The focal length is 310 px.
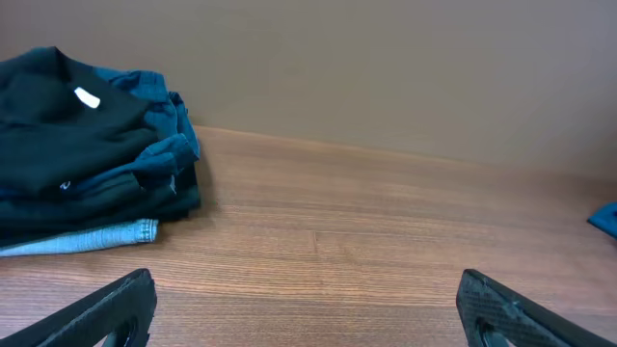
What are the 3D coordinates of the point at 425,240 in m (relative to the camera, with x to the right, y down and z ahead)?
(0.153, 0.088, 0.413)

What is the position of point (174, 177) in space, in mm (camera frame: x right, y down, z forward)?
(-145, 4, 333)

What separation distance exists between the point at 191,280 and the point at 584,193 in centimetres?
76.5

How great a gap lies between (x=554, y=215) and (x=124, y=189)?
2.121 ft

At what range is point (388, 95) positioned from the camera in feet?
1.91

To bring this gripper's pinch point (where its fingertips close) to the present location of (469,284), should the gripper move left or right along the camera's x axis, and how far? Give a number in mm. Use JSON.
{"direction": "right", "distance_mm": 47}

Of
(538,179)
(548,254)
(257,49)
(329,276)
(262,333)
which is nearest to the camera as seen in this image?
(262,333)

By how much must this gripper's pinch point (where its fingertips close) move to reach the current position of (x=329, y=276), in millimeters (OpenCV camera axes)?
(22, 74, 237)

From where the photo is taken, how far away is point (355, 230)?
40.6 cm

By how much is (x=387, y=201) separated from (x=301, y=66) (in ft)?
0.90

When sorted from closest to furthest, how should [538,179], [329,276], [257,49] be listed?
[329,276], [257,49], [538,179]

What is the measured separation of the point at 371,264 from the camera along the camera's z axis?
359 mm

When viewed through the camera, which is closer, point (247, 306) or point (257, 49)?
point (247, 306)

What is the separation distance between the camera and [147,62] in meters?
0.52

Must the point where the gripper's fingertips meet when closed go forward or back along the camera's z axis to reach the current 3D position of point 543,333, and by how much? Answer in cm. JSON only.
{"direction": "back", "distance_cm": 3.3}

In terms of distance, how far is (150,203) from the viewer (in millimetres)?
313

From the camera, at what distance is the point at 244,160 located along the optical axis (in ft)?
1.68

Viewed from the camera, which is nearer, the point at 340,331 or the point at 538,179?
the point at 340,331

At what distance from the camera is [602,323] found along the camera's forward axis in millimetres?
341

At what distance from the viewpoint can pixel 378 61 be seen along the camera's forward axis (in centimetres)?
54.6

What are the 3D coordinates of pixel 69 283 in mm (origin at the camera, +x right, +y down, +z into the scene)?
(-210, 96, 270)

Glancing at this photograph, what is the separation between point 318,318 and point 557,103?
641mm

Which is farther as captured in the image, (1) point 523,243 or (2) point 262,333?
(1) point 523,243

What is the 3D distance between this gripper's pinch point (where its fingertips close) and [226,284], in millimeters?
230

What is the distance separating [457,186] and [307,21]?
0.39m

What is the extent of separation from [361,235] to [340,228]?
0.03m

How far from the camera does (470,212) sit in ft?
1.63
